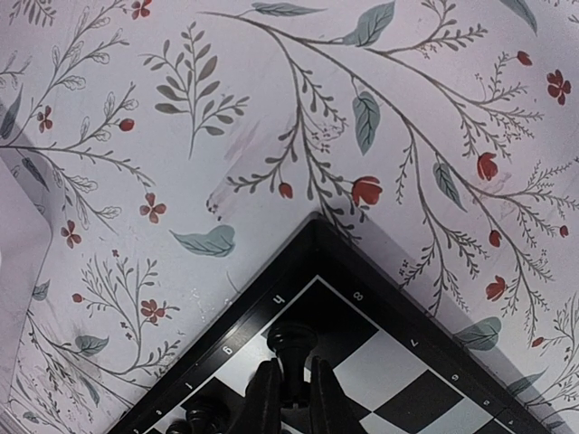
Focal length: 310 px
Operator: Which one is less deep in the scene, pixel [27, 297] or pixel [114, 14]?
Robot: pixel [114, 14]
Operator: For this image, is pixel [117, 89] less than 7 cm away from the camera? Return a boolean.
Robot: false
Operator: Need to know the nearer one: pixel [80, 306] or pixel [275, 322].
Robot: pixel [275, 322]
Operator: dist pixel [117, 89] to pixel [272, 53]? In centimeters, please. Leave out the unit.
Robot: 7.1
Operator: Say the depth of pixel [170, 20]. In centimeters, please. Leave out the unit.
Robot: 10.7
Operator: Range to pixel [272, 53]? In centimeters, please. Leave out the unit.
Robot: 10.8
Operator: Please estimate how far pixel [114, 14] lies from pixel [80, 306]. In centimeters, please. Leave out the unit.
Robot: 15.1
